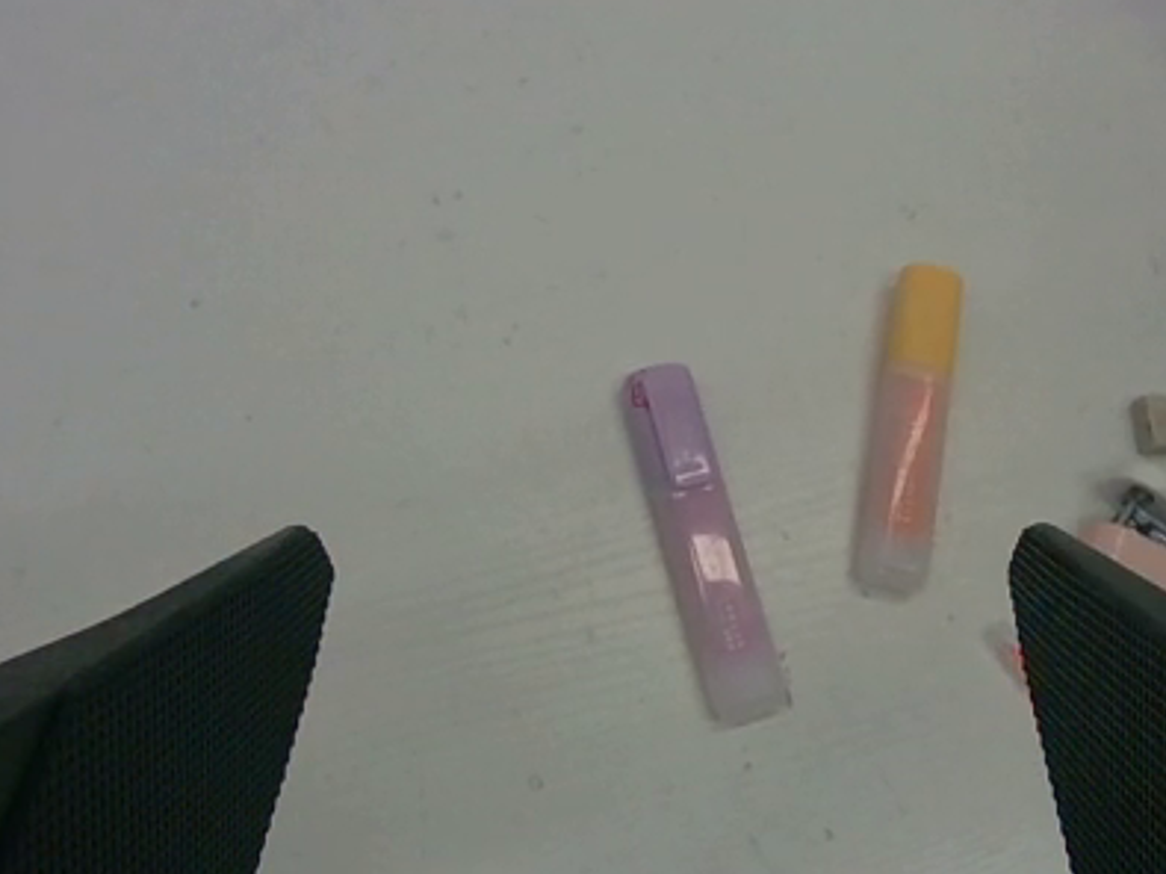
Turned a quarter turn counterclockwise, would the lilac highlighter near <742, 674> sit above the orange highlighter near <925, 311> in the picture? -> no
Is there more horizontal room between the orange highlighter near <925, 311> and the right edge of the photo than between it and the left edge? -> no
